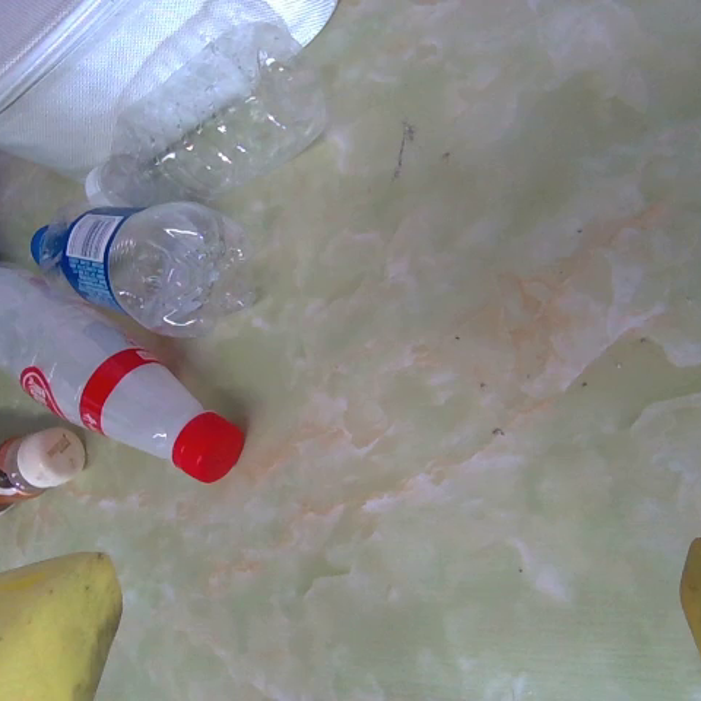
Q1. To push the red-capped bottle at (92, 383) off the farther of the photo's left and right edges, which side of it do I poke, left or right?
A1. left

Q2. Someone sees this photo directly on a screen. Which half, right or left, should they look at to find the blue-labelled bottle at (158, 260)?
A2. left

Q3. Say the red-capped bottle at (92, 383) is blown rightward. Does it drift toward the middle or the edge of the image?
A3. the middle

Q4. Which of the image's two halves, left or right, should you print if you want the blue-labelled bottle at (158, 260) out of the print?
A4. right

